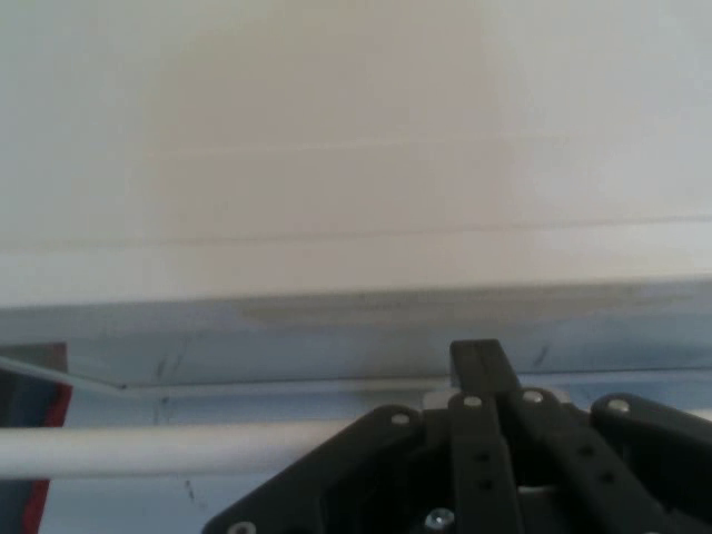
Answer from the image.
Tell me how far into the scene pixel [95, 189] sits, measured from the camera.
0.243 metres
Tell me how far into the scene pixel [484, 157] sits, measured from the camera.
0.240 metres
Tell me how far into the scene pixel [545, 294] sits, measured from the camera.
0.227 metres
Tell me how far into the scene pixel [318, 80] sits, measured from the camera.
0.256 metres
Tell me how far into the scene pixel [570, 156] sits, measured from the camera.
0.238 metres
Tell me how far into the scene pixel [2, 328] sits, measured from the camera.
0.247 metres
